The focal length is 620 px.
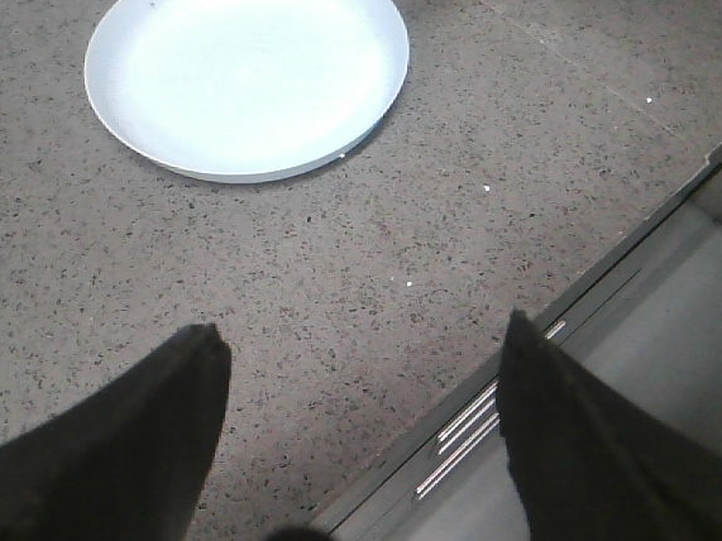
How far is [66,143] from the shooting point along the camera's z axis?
345mm

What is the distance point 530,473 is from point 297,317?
19.8cm

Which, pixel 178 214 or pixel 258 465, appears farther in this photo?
pixel 178 214

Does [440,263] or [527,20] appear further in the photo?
[527,20]

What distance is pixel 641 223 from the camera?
0.320 meters

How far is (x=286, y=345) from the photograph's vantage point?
288 millimetres

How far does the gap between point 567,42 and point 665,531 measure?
0.372 metres

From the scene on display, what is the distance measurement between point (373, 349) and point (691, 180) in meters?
0.197

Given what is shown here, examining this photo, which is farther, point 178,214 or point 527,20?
point 527,20

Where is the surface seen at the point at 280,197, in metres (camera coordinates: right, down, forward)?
(-0.043, -0.039, 0.327)

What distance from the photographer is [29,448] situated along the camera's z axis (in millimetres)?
76

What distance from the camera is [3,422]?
27.1cm

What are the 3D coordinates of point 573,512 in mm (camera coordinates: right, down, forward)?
(30, 34, 89)

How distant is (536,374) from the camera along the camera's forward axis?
103 mm

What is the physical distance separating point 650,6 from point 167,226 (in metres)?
0.337

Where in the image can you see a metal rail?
(468, 419)

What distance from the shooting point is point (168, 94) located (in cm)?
35.9

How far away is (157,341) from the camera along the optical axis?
28.9 cm
